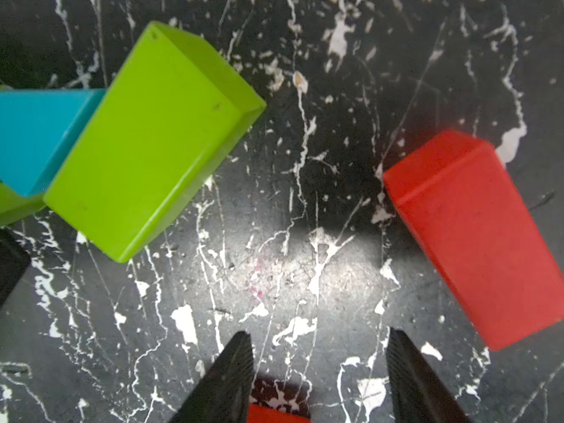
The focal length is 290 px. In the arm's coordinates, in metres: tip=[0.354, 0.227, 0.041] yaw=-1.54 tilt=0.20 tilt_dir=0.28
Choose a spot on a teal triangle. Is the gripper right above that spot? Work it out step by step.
Teal triangle: pixel (16, 130)
Going straight down, the gripper lands at: (328, 290)
Error right in the image ≈ -0.084 m
Error up in the image ≈ 0.066 m
Image right, in the arm's axes = (cos(yaw), sin(yaw)) = (cos(-1.54), sin(-1.54)) = (0.031, -1.000)
Image up, in the arm's axes = (-sin(yaw), cos(yaw)) = (1.000, 0.031)
Move = error right × image right + error up × image up = -0.084 × (0.031, -1.000) + 0.066 × (1.000, 0.031) = (0.063, 0.086) m
New position = tip + move = (0.354, 0.227) + (0.063, 0.086) = (0.417, 0.313) m
Distance to move = √(0.063² + 0.086²) = 0.107 m
Lined up (within 0.02 m)? 0.107 ≥ 0.02, so no
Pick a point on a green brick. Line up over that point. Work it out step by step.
Green brick: pixel (181, 107)
Going straight down, the gripper lands at: (328, 290)
Error right in the image ≈ -0.037 m
Error up in the image ≈ 0.072 m
Image right, in the arm's axes = (cos(yaw), sin(yaw)) = (cos(-1.54), sin(-1.54)) = (0.031, -1.000)
Image up, in the arm's axes = (-sin(yaw), cos(yaw)) = (1.000, 0.031)
Move = error right × image right + error up × image up = -0.037 × (0.031, -1.000) + 0.072 × (1.000, 0.031) = (0.071, 0.039) m
New position = tip + move = (0.354, 0.227) + (0.071, 0.039) = (0.425, 0.266) m
Distance to move = √(0.071² + 0.039²) = 0.081 m
Lined up before moving (within 0.02 m)? 0.081 ≥ 0.02, so no
